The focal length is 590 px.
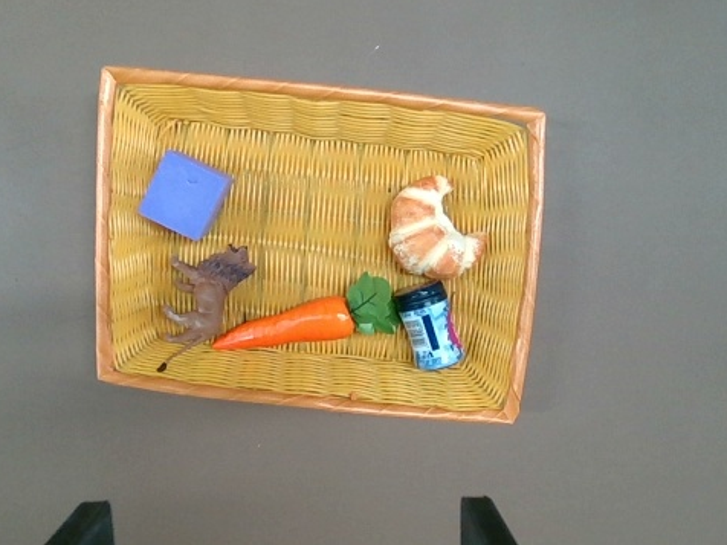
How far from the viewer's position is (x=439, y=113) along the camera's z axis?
0.531 m

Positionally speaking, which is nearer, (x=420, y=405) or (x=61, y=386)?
(x=420, y=405)

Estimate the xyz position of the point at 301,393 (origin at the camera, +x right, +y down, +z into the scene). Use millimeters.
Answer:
(-58, 112, 543)

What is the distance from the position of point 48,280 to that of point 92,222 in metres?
0.076

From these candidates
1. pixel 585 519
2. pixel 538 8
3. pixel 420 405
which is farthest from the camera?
pixel 585 519

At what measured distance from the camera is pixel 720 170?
606mm

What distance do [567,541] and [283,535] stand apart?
301mm

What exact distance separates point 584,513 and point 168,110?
58.6 cm

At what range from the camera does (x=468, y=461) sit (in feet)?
2.020

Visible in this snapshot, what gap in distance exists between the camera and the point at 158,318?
0.580 metres

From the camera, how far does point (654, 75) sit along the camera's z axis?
59.6 cm

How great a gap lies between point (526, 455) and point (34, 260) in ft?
1.786

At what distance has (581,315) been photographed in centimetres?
61.0

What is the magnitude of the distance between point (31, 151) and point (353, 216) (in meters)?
0.329

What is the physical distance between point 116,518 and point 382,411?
31.4 centimetres

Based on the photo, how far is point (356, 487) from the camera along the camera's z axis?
0.612m

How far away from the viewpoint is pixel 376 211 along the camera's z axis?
59.0 centimetres

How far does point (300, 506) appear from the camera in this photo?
2.002ft

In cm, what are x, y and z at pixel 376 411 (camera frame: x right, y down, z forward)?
(1.1, 12.8, 54.1)

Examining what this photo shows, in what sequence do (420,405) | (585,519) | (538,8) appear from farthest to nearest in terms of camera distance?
(585,519) → (538,8) → (420,405)

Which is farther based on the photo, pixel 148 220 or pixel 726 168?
pixel 726 168

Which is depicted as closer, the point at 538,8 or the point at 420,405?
the point at 420,405

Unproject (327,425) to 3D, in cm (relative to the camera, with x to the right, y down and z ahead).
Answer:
(-3.7, 15.8, 60.6)
